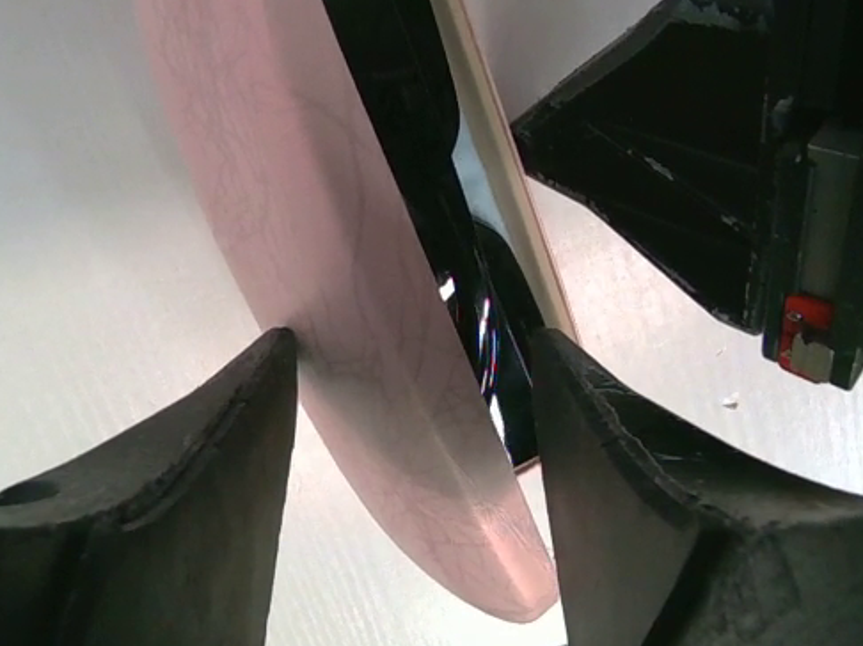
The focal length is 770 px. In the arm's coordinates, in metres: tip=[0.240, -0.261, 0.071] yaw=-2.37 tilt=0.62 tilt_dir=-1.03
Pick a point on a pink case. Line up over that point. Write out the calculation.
Pink case: pixel (295, 187)
Where the gripper would land: (414, 345)
Error right in the picture: about -0.022 m
Error up in the picture: about 0.034 m
Picture right, in the arm's axes = (cos(yaw), sin(yaw)) = (cos(-2.37), sin(-2.37)) = (-0.717, -0.697)
Picture up, in the arm's axes = (-sin(yaw), cos(yaw)) = (0.697, -0.717)
Move = error right * picture right + error up * picture up = -0.022 * (-0.717, -0.697) + 0.034 * (0.697, -0.717) = (0.039, -0.009) m
Goal = tip + move = (0.240, -0.261) + (0.039, -0.009) = (0.279, -0.270) m
Distance to move = sqrt(0.039^2 + (-0.009)^2) = 0.040 m
Lined up to begin with (within 0.02 m)? 0.040 >= 0.02, so no
